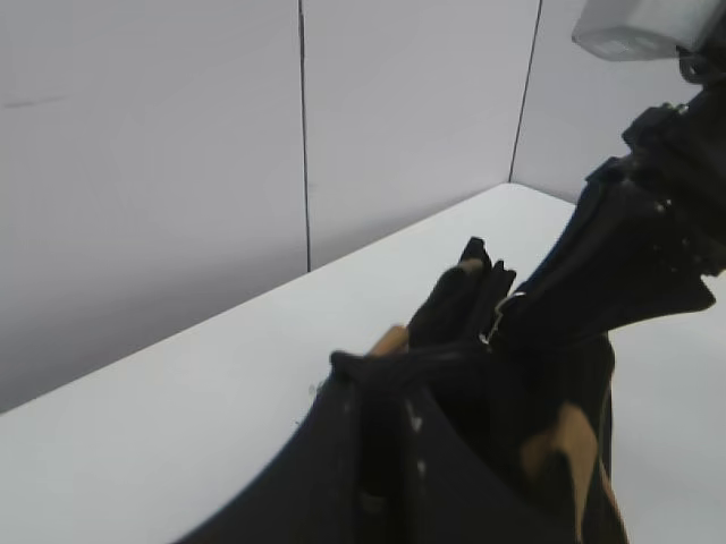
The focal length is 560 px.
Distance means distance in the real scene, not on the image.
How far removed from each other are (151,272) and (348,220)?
0.237 metres

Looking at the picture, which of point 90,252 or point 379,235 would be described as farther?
point 379,235

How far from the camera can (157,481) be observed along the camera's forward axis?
410 mm

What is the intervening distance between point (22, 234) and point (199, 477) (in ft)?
0.810

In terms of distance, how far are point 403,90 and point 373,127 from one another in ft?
0.182

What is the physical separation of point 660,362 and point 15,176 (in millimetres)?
571

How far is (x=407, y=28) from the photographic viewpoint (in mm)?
615

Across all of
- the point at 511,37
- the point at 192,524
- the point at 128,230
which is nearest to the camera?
the point at 192,524

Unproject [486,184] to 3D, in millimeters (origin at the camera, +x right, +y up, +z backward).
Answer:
(178, 101, -809)

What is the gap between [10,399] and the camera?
517 mm

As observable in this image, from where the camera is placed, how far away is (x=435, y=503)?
0.070 m

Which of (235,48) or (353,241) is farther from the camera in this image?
(353,241)

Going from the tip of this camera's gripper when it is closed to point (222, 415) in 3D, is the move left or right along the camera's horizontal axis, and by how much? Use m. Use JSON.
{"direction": "left", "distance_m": 0.117}

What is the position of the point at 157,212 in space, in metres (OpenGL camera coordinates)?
(-0.193, 0.038, -0.525)

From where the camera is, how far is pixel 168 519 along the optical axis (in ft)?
1.255

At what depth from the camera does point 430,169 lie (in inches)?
28.57

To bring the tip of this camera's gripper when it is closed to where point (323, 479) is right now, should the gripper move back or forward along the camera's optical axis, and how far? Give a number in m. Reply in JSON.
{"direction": "back", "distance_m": 0.045}

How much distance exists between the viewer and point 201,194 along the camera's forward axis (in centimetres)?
54.4

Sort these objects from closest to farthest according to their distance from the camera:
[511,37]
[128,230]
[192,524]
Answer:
[192,524] → [128,230] → [511,37]

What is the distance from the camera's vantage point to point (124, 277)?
1.748 ft

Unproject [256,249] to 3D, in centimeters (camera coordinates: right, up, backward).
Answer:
(-11.7, 0.4, -61.3)

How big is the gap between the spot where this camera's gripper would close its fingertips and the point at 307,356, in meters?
0.407

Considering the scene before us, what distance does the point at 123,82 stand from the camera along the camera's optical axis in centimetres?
46.2

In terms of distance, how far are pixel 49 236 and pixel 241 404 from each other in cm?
21.6

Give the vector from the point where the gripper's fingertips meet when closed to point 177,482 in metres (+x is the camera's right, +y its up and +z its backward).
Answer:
(-0.137, -0.134, -0.287)

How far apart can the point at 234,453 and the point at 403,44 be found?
452 millimetres

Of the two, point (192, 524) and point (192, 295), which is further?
point (192, 295)
